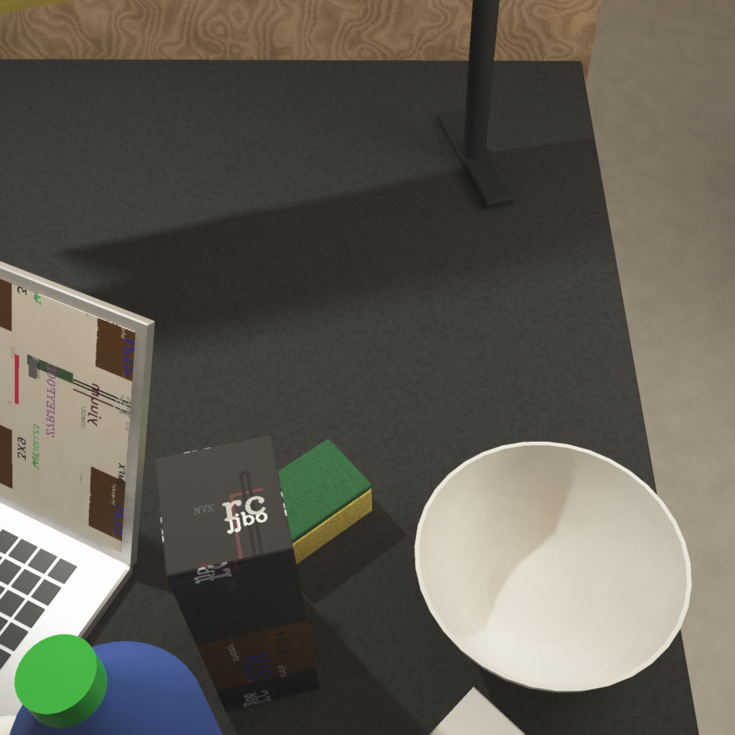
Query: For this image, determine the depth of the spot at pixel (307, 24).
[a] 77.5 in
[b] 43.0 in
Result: [b]
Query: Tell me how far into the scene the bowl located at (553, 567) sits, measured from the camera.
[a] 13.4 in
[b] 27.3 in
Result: [b]
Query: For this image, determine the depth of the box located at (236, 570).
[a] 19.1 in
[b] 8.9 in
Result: [a]
